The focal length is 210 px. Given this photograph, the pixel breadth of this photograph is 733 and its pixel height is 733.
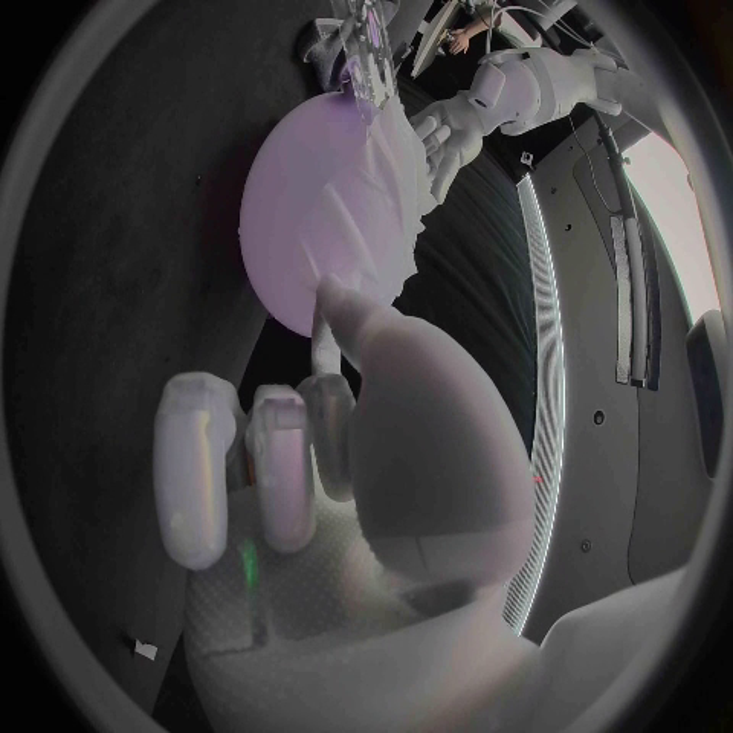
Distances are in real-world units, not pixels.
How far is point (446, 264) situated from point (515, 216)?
109.0cm

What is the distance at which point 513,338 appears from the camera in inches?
40.04

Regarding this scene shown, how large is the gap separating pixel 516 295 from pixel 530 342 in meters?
0.269

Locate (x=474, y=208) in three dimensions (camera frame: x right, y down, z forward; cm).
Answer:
(71.1, -77.9, 102.3)

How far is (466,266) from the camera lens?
0.930m

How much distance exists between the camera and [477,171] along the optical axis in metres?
1.114

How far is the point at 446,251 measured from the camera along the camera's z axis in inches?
35.21

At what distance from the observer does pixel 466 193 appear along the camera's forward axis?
3.342 feet

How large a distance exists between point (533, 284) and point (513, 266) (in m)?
0.282

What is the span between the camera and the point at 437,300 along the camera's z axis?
84.7 centimetres

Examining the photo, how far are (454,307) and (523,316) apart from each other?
2.163 feet

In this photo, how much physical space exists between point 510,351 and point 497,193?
3.395ft

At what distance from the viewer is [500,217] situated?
3.682ft

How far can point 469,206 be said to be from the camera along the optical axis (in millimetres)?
1007

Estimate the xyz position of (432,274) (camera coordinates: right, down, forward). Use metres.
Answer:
(0.328, -0.326, 0.852)

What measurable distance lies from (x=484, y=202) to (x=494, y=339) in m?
0.798

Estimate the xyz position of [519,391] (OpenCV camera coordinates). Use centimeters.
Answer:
(94.9, 12.5, 100.0)

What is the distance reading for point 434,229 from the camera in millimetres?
885
